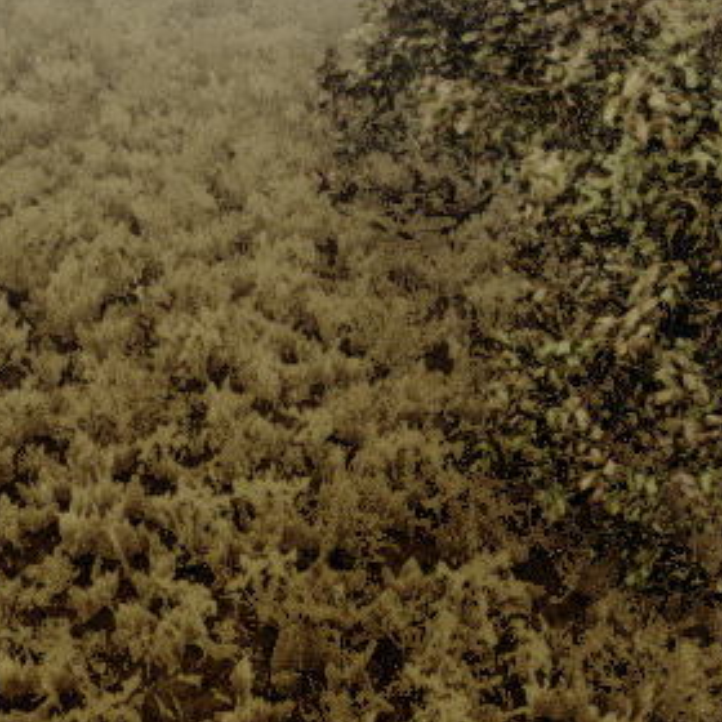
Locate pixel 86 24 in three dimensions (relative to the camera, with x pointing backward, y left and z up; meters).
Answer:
(-11.61, 3.99, 4.93)

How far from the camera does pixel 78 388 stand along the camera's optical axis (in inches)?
245

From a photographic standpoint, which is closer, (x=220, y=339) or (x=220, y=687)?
(x=220, y=687)

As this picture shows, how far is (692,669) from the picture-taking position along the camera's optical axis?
473cm

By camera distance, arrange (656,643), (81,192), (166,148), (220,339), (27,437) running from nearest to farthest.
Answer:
(656,643) < (27,437) < (220,339) < (81,192) < (166,148)

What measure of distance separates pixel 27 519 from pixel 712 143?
4.80 meters

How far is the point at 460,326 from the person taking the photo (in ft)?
24.6

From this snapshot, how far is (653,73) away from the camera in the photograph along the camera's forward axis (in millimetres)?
3025

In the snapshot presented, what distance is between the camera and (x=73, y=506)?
556cm

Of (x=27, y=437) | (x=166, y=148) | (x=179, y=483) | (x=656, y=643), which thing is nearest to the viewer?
(x=656, y=643)

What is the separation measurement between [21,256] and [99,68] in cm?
471

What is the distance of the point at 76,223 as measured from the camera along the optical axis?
294 inches

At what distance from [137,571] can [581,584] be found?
2883mm

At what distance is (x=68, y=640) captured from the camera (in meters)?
4.81

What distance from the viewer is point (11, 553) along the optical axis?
18.5 feet

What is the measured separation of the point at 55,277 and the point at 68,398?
1.29m

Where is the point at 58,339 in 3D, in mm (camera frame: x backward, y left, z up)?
(-7143, 2592, 228)

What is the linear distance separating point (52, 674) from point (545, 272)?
362 centimetres

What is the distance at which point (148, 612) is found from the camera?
203 inches

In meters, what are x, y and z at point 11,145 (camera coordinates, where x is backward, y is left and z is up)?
(-9.07, 3.89, 2.44)

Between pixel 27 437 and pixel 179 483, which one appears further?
pixel 27 437

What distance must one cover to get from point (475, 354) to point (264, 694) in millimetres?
2526

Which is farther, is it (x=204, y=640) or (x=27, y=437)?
(x=27, y=437)
